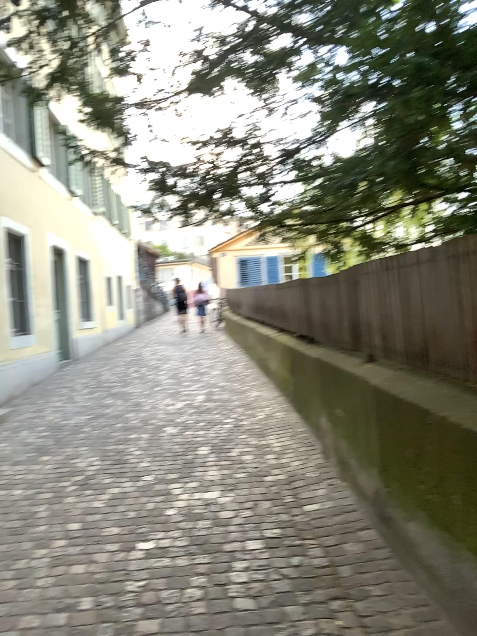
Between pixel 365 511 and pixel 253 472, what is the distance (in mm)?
1032

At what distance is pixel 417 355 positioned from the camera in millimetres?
2689

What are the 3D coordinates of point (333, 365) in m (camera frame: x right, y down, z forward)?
(0.67, 0.35, 3.81)

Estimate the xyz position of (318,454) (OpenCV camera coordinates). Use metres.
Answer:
(0.63, 1.10, 4.23)

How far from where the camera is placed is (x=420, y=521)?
2398 mm

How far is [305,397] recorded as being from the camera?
4.98 meters

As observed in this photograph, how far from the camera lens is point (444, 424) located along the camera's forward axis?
2137 millimetres

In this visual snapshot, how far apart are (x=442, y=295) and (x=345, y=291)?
154 cm

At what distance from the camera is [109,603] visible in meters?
2.39

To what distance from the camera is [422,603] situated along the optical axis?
90.5 inches

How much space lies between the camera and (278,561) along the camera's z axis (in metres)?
2.70

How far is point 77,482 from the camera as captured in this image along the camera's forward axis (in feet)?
12.5

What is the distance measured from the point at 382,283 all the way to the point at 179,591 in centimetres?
193

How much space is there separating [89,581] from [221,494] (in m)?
1.16

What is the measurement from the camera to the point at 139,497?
3.54 meters

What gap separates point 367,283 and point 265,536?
5.31ft

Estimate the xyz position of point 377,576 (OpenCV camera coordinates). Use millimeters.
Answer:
(657, 1238, 2527)

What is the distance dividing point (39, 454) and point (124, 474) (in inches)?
37.9
